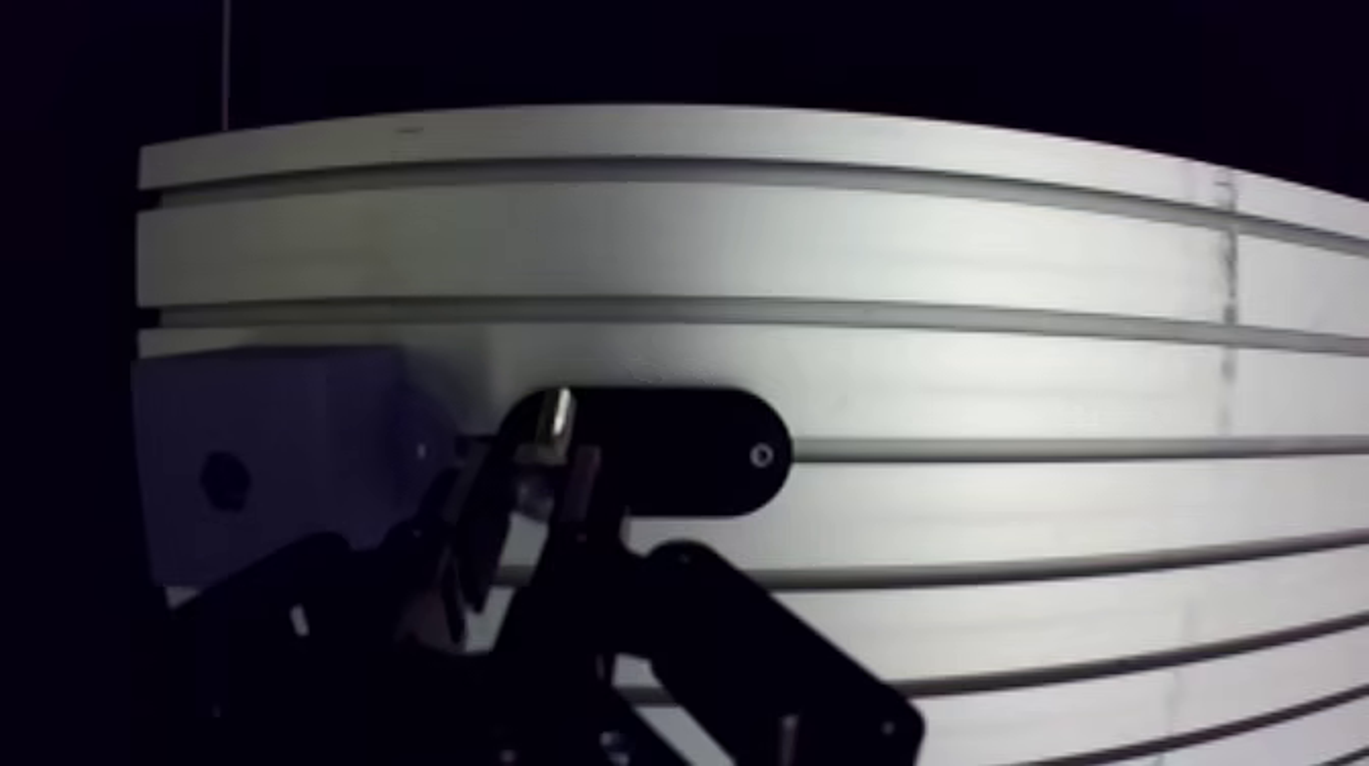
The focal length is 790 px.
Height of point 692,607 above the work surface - 160 millimetres
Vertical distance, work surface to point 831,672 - 180 millimetres
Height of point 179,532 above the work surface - 70 millimetres
